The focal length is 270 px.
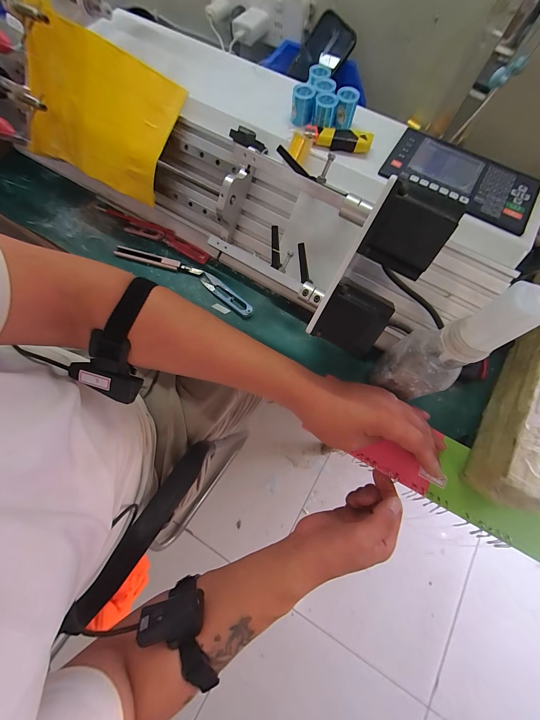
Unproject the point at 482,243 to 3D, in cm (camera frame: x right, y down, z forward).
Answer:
(22.7, -12.4, 28.7)

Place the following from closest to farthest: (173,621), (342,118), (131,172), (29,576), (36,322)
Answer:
(29,576) → (36,322) → (173,621) → (342,118) → (131,172)

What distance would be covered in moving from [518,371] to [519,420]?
3.02 inches

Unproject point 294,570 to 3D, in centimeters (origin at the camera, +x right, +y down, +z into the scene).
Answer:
(2.6, 23.0, 29.5)

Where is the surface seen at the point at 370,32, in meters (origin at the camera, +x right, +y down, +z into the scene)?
(0.167, -0.545, 0.447)

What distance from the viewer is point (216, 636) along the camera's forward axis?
29.2cm

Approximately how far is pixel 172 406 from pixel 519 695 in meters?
1.257

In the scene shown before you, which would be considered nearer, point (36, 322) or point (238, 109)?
point (36, 322)

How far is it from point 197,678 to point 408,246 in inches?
18.39

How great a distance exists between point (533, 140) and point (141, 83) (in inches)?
25.87

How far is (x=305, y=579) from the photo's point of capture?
29.0cm

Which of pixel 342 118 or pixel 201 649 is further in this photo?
pixel 342 118

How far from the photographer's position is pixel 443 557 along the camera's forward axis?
0.876 m

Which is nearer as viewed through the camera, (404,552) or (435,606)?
(435,606)

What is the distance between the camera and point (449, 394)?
0.366 meters

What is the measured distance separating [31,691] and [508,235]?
1.806ft

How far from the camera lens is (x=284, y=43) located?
49.8 centimetres

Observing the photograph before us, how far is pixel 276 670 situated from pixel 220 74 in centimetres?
137.4

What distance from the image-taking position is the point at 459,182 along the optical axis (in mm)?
302

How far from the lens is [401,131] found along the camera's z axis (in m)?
0.332

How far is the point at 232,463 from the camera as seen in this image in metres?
1.020

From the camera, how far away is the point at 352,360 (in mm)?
380

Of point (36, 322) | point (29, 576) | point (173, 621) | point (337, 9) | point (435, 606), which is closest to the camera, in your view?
point (29, 576)
